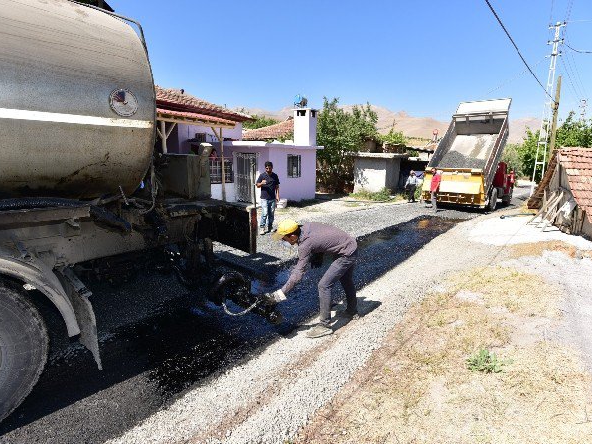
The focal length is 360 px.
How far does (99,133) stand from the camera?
3.21 metres

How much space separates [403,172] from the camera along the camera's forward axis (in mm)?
22734

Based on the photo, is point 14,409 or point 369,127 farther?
point 369,127

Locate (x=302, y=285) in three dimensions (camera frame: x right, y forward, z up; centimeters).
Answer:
(11, 604, -106)

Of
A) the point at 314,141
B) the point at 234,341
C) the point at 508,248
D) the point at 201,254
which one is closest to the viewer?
the point at 234,341

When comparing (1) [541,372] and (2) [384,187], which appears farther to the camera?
(2) [384,187]

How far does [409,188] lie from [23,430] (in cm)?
1879

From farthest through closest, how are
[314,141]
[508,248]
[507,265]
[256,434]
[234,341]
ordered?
[314,141]
[508,248]
[507,265]
[234,341]
[256,434]

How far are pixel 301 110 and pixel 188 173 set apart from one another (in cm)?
1335

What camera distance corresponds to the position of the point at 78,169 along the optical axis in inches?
128

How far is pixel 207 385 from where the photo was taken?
3.50 meters

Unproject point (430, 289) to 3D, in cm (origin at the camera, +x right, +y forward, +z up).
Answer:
(215, 577, -108)

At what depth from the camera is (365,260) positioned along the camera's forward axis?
7.50 m

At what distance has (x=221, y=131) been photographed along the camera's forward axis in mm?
11008

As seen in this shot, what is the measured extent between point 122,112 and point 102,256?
1606 mm

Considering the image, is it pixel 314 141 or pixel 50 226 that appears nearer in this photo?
pixel 50 226

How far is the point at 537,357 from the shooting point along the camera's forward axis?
362 centimetres

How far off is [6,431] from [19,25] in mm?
3280

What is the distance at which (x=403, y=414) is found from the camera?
118 inches

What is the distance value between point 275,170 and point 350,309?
1155cm

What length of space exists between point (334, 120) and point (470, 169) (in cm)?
918

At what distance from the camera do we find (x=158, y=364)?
3838 mm

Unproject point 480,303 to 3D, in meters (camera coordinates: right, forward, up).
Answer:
(2.58, 5.05, -1.14)
